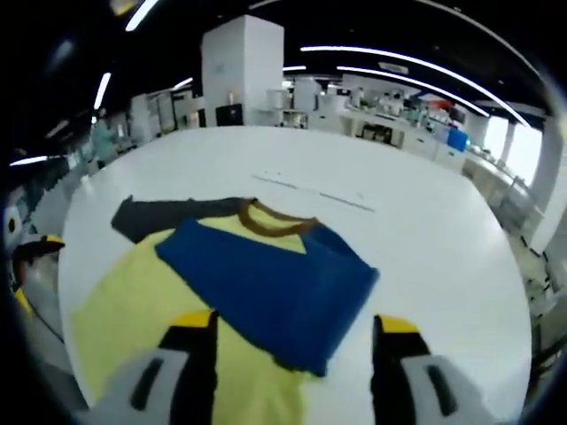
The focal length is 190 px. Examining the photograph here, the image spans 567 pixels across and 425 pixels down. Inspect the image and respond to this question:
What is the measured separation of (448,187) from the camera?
445 millimetres

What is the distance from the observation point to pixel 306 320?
16.7 cm

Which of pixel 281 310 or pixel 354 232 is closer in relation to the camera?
pixel 281 310

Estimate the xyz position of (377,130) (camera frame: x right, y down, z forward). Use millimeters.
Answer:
(2052, -2279, 3653)

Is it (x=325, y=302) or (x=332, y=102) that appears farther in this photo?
(x=332, y=102)

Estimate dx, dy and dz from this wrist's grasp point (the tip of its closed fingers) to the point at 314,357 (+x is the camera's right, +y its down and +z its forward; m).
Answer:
(0.010, 0.060, 0.007)

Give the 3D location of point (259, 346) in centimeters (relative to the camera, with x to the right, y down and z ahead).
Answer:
(-2.9, 10.9, 14.3)

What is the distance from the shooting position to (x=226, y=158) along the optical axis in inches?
21.93

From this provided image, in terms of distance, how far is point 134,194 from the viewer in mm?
406

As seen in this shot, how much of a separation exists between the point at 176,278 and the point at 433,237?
1.342ft

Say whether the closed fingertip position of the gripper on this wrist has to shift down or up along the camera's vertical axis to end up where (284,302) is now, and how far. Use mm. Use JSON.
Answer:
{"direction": "down", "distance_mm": 24}

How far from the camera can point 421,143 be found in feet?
5.08

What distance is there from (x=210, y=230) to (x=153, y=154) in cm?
88.2

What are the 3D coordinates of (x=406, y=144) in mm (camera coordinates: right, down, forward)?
(1296, -926, 1666)

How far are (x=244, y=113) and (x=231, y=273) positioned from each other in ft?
9.13

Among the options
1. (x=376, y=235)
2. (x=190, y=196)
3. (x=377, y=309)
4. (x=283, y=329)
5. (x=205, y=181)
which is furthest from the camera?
(x=205, y=181)

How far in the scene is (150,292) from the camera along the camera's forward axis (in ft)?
0.58

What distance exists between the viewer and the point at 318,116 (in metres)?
2.00

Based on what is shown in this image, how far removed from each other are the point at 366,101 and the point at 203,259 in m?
5.77

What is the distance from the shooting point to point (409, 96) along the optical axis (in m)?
3.46

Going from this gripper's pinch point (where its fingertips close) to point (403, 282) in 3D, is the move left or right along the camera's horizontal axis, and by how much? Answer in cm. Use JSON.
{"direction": "right", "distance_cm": 13.5}

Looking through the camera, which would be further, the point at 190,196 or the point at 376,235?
the point at 190,196

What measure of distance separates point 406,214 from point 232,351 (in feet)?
1.19

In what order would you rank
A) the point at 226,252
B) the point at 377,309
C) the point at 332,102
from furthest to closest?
the point at 332,102 → the point at 226,252 → the point at 377,309

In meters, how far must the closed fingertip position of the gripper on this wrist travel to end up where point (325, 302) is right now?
0.07

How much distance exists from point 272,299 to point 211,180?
1.186ft

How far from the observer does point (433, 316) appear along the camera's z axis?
0.16m
